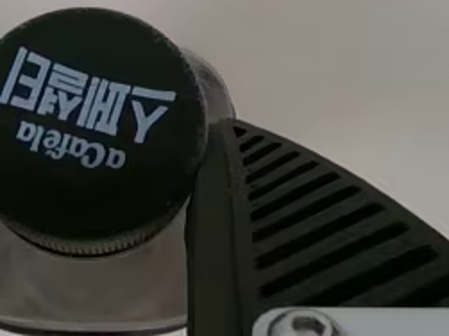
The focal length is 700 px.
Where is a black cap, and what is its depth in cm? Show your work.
Position in the image: (84, 108)
Edges: (83, 9), (83, 254)
Apparent size = 254 - 9 = 245 px
True size ≈ 4.0 cm
Depth = focal length · true size / apparent size = 700 · 4.0 / 245 = 11.4 cm
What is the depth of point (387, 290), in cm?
8.3
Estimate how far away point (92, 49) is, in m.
0.115
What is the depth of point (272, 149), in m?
0.117
